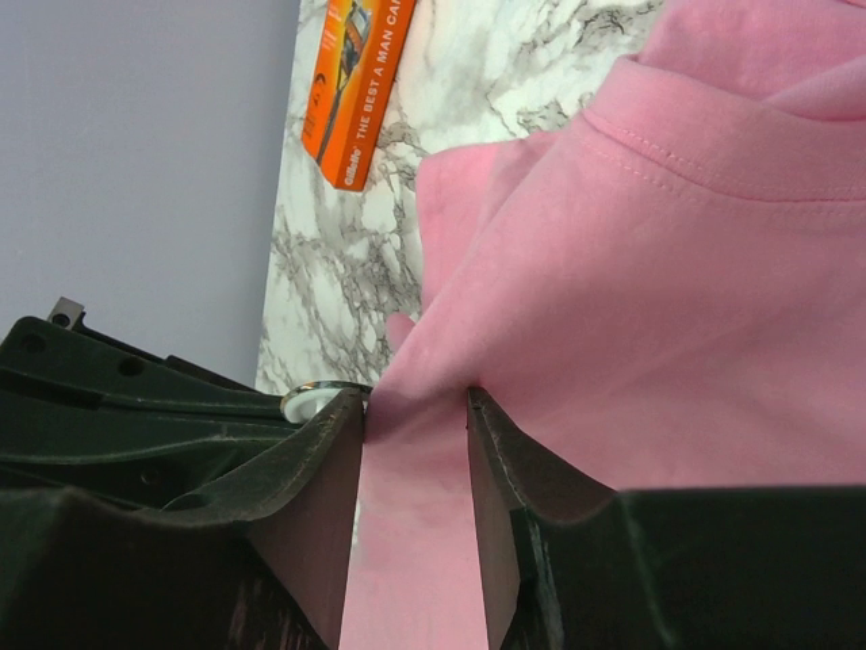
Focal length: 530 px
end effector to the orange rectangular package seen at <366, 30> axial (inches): 12.3
